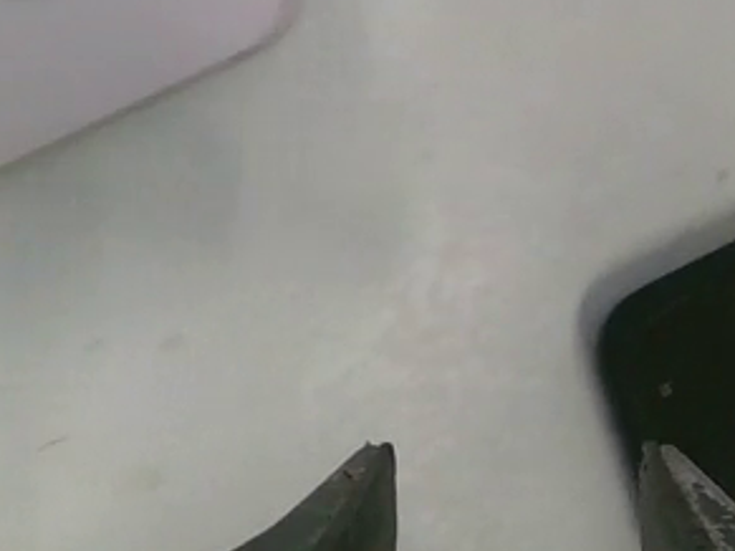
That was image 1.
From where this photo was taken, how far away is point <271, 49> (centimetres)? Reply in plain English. In this image, the depth of point <271, 49> is roughly 17.6 cm.
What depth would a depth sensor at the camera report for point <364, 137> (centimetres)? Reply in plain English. The range from the camera to point <364, 137> is 18.4 cm.
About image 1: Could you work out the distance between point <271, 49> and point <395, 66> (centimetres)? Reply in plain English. Point <271, 49> and point <395, 66> are 2.2 cm apart.
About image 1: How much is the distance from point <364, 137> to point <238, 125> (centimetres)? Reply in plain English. Going straight from point <364, 137> to point <238, 125> covers 2.2 cm.
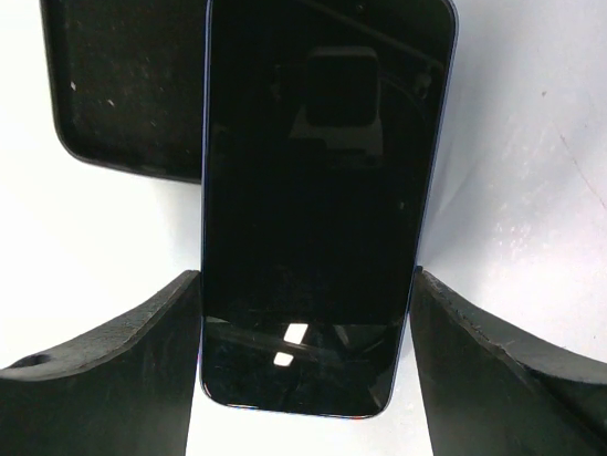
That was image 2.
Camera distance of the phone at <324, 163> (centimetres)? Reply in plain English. The phone at <324, 163> lies at roughly 12.7 cm from the camera.
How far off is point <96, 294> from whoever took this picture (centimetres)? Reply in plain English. Seen from the camera, point <96, 294> lies at a depth of 20.1 cm.
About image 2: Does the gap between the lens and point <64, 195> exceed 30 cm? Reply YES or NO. NO
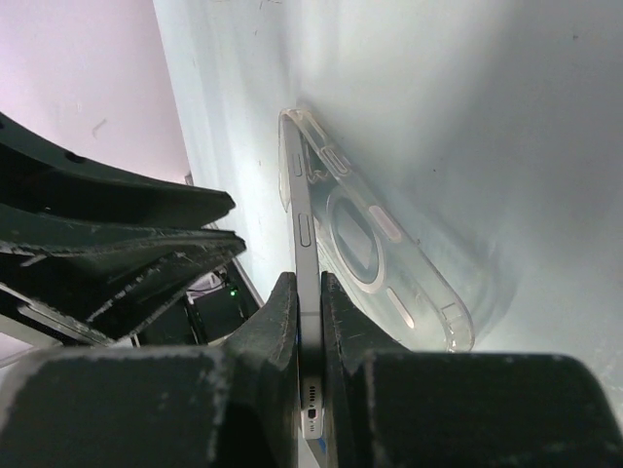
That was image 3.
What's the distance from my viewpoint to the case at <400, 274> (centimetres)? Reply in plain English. The case at <400, 274> has a depth from the camera of 16.6 cm.
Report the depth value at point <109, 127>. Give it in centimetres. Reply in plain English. Seen from the camera, point <109, 127> lies at a depth of 60.8 cm.
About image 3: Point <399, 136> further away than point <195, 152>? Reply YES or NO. NO
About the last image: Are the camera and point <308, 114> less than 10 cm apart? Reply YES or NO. NO
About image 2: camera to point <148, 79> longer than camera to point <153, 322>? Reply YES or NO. YES
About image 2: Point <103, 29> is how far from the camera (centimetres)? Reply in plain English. The estimated depth of point <103, 29> from the camera is 14.6 cm.
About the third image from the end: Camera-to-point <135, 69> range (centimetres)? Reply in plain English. The image puts point <135, 69> at a depth of 16.7 cm.
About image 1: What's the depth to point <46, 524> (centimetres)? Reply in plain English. From where the picture was taken, point <46, 524> is about 19.0 cm away.
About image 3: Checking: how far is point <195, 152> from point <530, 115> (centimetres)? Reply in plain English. Going straight from point <195, 152> to point <530, 115> covers 49.2 cm.
